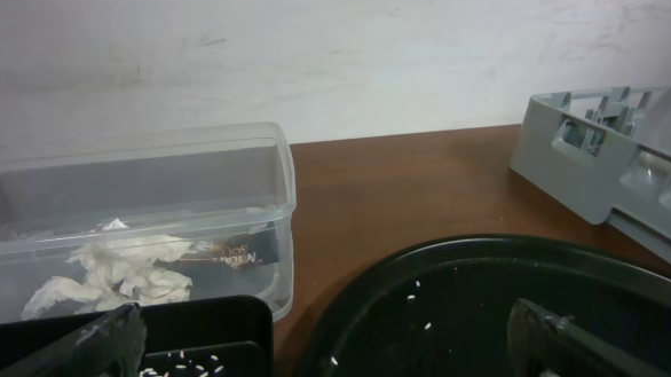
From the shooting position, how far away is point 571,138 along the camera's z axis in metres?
0.442

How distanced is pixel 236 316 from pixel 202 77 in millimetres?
393

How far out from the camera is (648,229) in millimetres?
359

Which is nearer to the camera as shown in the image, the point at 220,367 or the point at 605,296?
the point at 220,367

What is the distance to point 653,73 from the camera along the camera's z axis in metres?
0.703

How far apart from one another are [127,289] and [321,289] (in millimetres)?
157

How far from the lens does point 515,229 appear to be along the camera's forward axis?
1.356 feet

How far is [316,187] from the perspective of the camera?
49.8cm

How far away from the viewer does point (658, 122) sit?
36.3 centimetres

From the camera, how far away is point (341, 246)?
39.1 centimetres

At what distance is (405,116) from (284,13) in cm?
25.7

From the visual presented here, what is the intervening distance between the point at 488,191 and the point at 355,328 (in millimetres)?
286

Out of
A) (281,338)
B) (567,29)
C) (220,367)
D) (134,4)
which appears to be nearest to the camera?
(220,367)

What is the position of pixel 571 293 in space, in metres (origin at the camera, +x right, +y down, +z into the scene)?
(0.207, 0.092, 0.325)

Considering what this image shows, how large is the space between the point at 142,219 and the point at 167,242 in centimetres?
21.7

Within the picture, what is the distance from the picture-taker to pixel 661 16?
0.651m

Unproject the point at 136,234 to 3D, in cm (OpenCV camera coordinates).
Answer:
(-13.2, 3.0, 24.3)

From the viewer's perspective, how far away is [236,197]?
44.7cm

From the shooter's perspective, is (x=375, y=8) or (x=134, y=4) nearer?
(x=134, y=4)

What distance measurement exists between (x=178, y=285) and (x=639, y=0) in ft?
2.684

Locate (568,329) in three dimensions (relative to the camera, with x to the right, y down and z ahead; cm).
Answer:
(4.7, 2.8, 7.5)

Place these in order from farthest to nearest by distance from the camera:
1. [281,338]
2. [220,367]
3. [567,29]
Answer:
1. [567,29]
2. [281,338]
3. [220,367]
